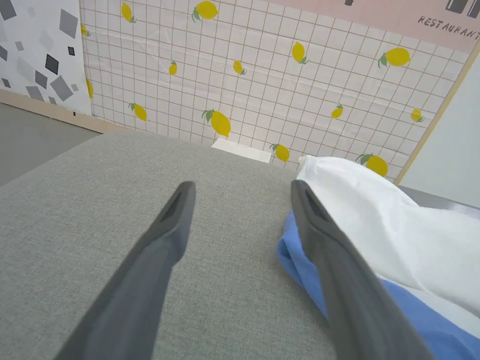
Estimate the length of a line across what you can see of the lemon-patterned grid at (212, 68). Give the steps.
Actual size ≈ 126.3 cm
Edges: (83, 44), (435, 111)
Size in the image = √((435 − 83)² + (111 − 44)²) = 358 px
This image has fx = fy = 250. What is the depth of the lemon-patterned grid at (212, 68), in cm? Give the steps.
Depth = focal length × actual size ÷ size in the image = 250 × 126.3 ÷ 358 = 88.2 cm
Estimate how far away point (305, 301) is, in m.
0.211
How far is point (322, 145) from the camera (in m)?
0.900
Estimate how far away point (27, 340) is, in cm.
15.9
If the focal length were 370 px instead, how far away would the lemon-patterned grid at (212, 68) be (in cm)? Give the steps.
Depth = focal length × actual size ÷ size in the image = 370 × 126.3 ÷ 358 = 130.5 cm
